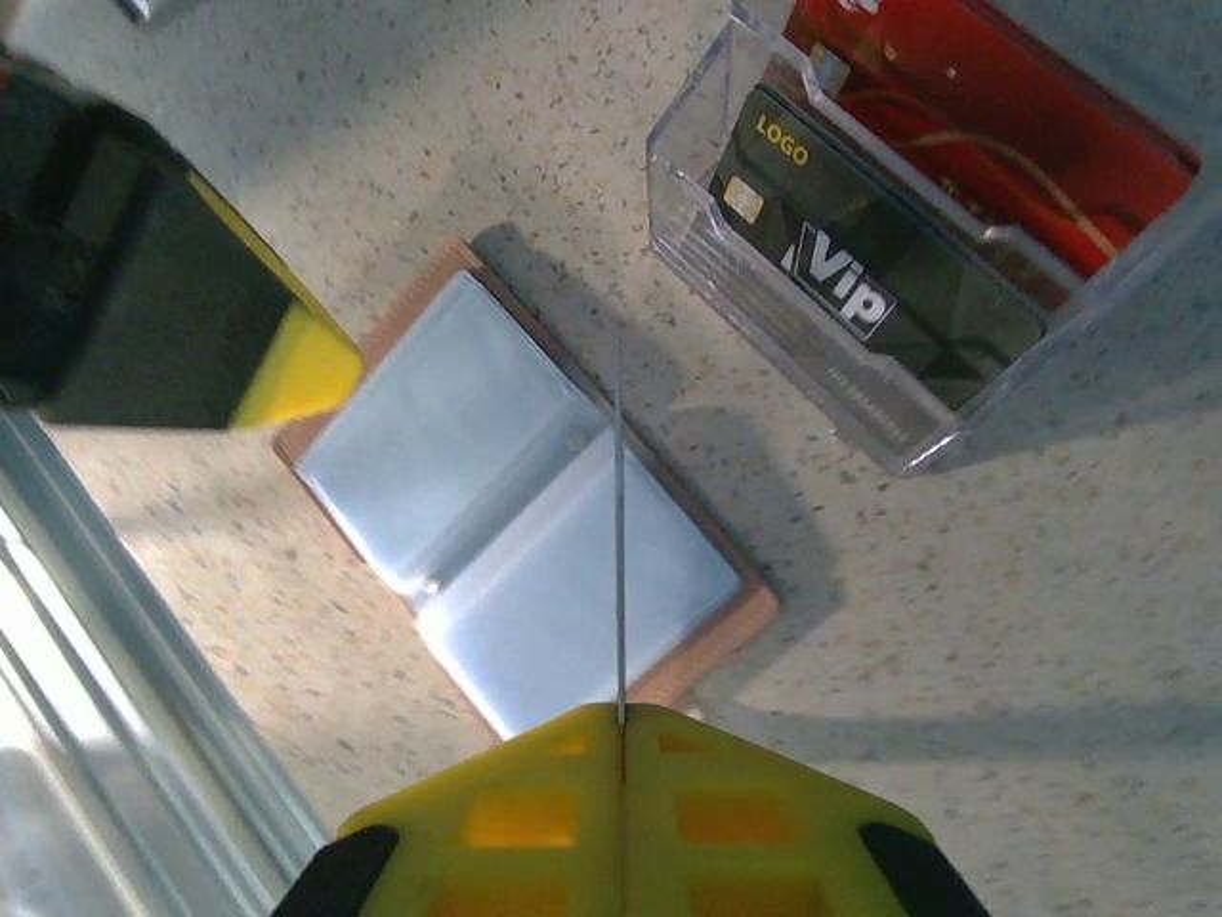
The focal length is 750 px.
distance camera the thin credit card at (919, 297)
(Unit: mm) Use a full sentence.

The thin credit card at (919, 297) has a depth from the camera of 169 millimeters.

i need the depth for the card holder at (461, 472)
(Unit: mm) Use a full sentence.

Seen from the camera, the card holder at (461, 472) lies at a depth of 242 millimeters.

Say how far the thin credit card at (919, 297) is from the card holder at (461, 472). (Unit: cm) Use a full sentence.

The straight-line distance between the thin credit card at (919, 297) and the card holder at (461, 472) is 14.5 centimeters.

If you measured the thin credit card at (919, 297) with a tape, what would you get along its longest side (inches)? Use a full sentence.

Physically, the thin credit card at (919, 297) is about 3.3 inches in length.

